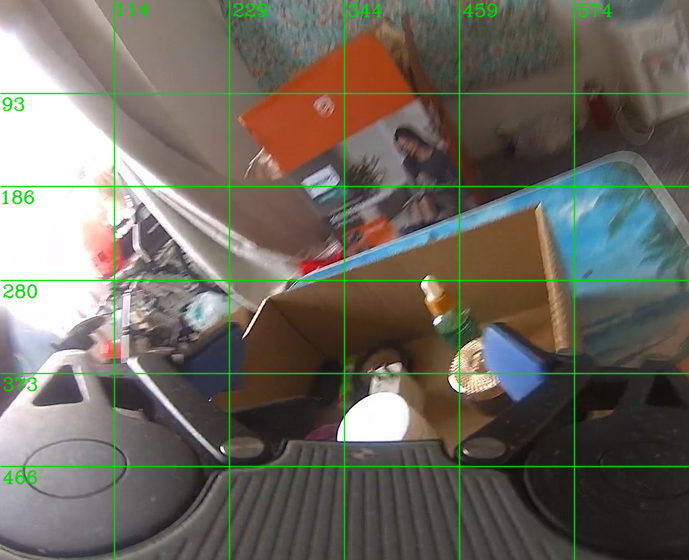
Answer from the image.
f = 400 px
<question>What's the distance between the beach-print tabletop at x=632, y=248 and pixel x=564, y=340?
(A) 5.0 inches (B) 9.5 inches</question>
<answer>B</answer>
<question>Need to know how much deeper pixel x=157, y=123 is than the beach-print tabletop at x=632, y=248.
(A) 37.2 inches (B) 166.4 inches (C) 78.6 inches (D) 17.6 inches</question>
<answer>A</answer>
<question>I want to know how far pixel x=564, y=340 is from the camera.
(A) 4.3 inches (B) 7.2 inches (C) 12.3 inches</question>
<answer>B</answer>
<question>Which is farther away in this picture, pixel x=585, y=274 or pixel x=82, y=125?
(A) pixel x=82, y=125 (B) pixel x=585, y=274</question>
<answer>A</answer>
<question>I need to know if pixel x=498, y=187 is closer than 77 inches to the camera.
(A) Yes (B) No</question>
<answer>A</answer>
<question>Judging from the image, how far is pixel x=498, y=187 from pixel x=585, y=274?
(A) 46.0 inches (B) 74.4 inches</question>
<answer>A</answer>
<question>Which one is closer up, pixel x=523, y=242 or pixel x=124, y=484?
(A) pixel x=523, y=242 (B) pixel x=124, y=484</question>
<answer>B</answer>
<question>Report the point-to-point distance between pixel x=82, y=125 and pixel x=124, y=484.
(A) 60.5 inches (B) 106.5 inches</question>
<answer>A</answer>
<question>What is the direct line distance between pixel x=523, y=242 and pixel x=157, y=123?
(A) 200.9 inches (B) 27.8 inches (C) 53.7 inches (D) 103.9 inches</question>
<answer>C</answer>
